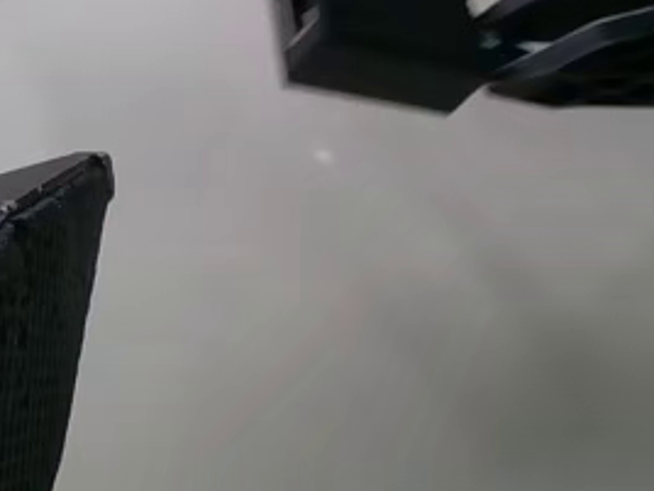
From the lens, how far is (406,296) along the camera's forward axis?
0.229 metres

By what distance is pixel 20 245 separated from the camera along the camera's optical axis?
77 millimetres

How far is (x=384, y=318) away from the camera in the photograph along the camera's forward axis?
0.736ft

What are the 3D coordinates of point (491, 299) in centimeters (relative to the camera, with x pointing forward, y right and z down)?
(23.4, 3.9, 1.2)

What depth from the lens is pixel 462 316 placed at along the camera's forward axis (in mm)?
229

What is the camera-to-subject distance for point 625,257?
9.86 inches

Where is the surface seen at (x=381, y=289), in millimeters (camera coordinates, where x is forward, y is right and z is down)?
(229, 13, 10)

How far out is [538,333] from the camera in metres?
0.231

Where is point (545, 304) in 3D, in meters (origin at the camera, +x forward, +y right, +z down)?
(0.236, 0.053, 0.014)

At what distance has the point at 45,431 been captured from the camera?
0.082 meters

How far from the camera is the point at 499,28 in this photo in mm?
208

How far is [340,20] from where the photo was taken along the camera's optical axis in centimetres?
17.3
